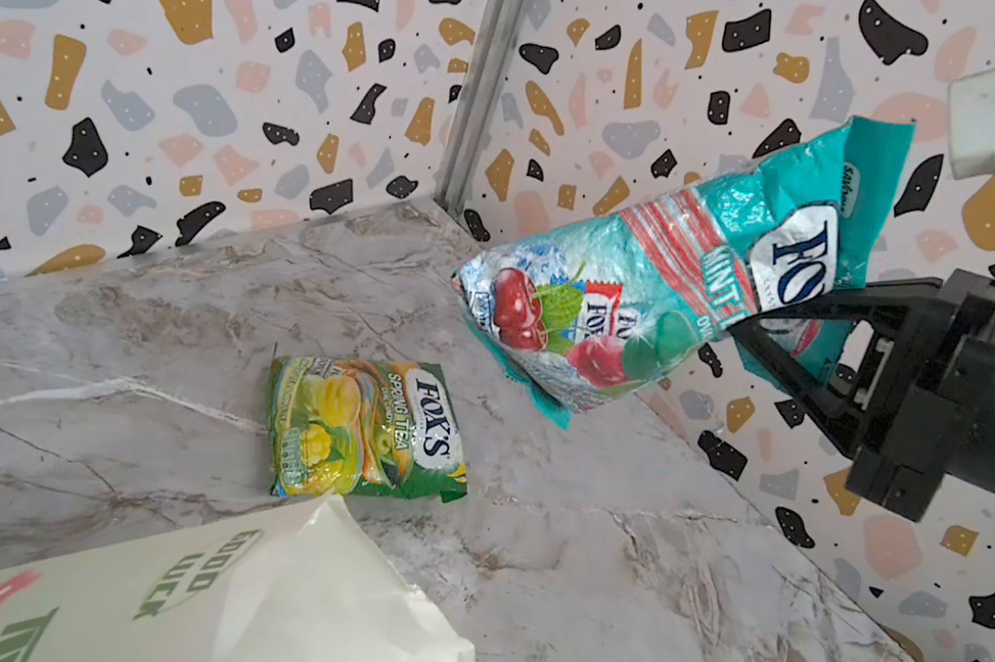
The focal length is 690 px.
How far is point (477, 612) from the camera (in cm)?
48.3
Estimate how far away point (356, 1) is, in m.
0.611
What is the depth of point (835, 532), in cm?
69.9
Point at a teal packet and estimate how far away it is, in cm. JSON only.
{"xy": [595, 301], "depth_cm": 29.6}
